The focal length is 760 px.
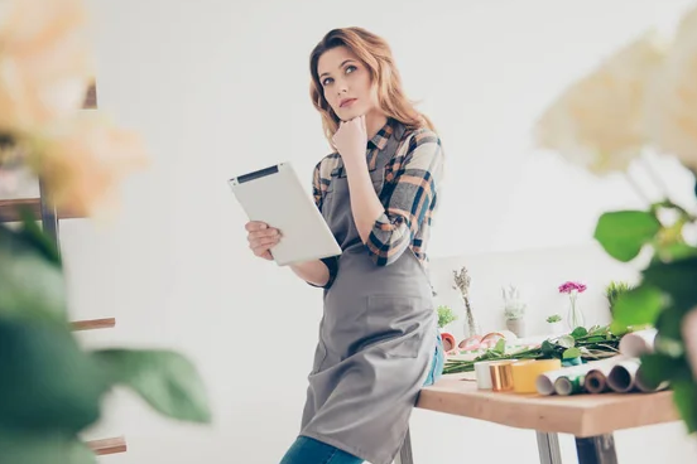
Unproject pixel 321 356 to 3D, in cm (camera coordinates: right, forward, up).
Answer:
(-6, 165, -27)

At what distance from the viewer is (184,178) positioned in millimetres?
2675

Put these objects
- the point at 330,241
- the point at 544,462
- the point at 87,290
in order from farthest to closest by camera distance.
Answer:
the point at 87,290, the point at 544,462, the point at 330,241

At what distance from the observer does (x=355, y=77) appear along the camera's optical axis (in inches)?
70.7

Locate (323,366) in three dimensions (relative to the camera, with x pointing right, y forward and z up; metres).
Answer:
(-0.05, 1.63, -0.29)

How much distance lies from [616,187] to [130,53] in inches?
80.3

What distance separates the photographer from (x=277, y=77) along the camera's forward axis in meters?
2.85

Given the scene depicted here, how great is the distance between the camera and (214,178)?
2702mm

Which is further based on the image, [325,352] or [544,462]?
[544,462]

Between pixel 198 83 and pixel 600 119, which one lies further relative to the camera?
pixel 198 83

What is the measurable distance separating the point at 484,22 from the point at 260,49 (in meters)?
0.97

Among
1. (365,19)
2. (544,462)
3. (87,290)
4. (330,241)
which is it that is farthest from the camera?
(365,19)

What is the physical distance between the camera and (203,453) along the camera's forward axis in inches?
101

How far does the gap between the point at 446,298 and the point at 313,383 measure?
1.47 meters

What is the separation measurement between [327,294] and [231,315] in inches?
41.1

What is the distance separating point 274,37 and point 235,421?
1.41 meters

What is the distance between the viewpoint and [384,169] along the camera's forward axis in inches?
65.9

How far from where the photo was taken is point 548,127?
36cm

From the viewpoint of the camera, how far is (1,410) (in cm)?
23

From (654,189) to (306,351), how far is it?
5.28ft

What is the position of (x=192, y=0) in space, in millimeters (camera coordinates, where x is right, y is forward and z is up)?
(-567, 2791, 843)

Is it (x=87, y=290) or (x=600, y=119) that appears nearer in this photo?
(x=600, y=119)

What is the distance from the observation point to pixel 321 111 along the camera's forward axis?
192cm
